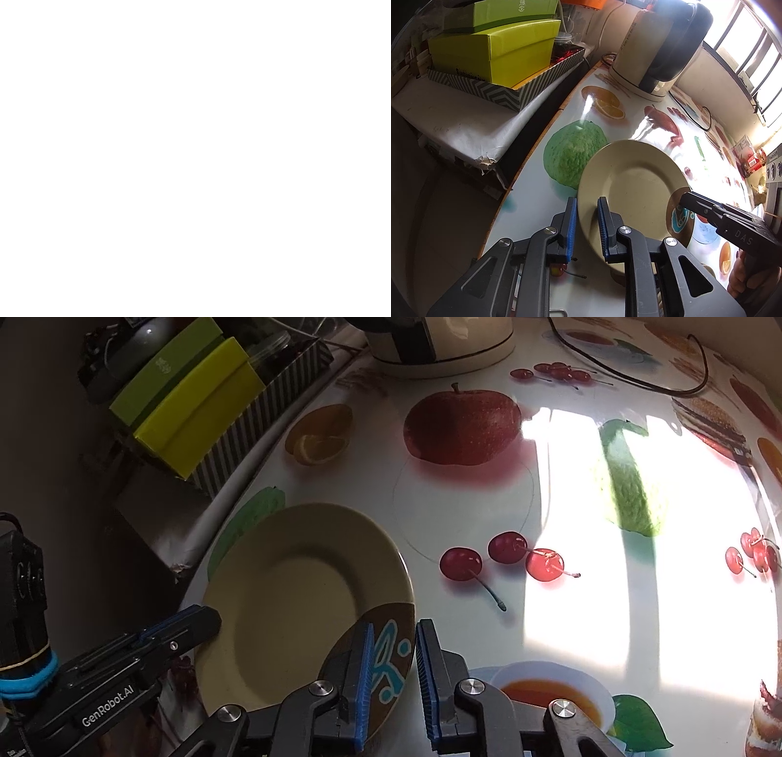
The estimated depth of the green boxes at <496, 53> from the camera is 11.4 centimeters.
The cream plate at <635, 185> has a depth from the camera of 15.2 centimeters.
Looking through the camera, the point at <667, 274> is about 4.8 centimeters away.
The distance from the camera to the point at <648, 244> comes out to 6.8 centimeters.
